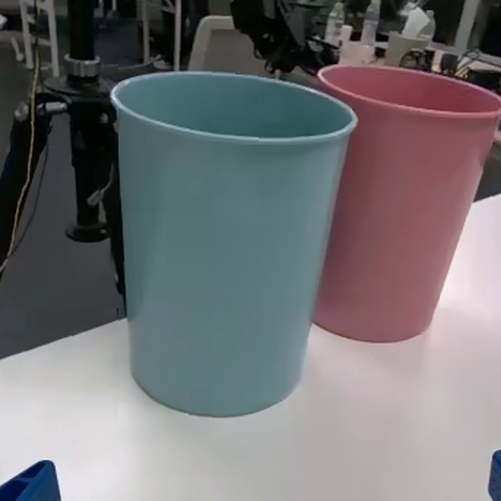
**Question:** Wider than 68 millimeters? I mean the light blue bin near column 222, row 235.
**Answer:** yes

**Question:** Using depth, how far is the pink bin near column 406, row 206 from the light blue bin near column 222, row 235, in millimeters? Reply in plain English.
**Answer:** The distance separating the pink bin near column 406, row 206 and the light blue bin near column 222, row 235 is roughly 185 millimeters.

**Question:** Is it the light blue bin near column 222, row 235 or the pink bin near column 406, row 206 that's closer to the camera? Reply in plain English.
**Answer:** Of the pink bin near column 406, row 206 and the light blue bin near column 222, row 235, the one nearer the lens is the light blue bin.

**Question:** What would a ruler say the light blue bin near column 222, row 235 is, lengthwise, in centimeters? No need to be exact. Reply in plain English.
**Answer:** Measured end to end, the light blue bin near column 222, row 235 is approximately 27 centimeters.

